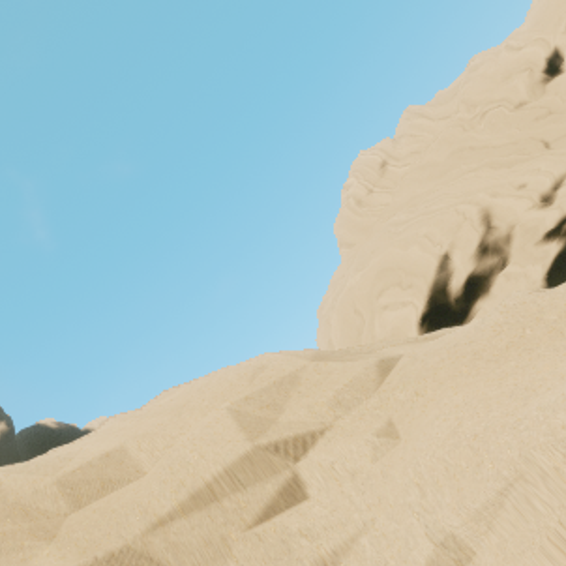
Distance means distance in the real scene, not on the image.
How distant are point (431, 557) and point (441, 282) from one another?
117 feet

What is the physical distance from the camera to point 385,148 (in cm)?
5568

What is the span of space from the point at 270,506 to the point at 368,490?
1.16ft

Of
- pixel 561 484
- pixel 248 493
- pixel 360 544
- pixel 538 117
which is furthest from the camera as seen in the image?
pixel 538 117

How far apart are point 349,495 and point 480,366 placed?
2.08 ft

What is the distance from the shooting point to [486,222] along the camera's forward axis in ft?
122

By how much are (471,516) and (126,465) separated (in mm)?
1543

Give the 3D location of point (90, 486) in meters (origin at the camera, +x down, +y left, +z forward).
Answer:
(0.92, 0.87, 2.50)

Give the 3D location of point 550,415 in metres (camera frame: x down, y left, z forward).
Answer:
(0.36, -0.68, 1.62)

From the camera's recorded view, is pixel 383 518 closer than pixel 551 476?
No

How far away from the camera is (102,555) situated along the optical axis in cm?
201

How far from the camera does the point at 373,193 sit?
52845 mm

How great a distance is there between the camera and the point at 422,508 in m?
1.84

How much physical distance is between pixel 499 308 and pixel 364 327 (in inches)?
1448

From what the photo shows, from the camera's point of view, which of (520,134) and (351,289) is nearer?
(351,289)

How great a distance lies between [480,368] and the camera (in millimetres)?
2148

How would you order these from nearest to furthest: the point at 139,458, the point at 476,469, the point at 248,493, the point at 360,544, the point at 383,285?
the point at 476,469, the point at 360,544, the point at 248,493, the point at 139,458, the point at 383,285

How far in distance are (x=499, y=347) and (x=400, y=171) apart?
53043 millimetres

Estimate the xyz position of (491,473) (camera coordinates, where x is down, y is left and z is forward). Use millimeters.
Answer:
(530, -558, 1669)

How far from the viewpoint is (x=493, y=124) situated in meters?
47.3

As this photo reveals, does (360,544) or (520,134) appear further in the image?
(520,134)

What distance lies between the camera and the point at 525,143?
43.7 metres

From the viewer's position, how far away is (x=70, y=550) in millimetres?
2103
